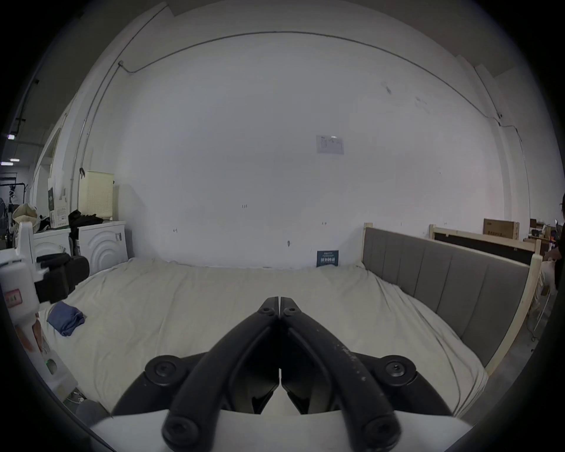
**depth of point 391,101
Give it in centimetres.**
114.3 centimetres

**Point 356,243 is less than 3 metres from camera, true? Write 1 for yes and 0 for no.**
1

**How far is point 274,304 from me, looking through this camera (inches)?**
3.9 inches

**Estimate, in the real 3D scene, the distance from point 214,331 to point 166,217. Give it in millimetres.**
1186 millimetres

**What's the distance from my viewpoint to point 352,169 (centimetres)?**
121.4 centimetres

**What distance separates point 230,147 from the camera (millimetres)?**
1199 millimetres

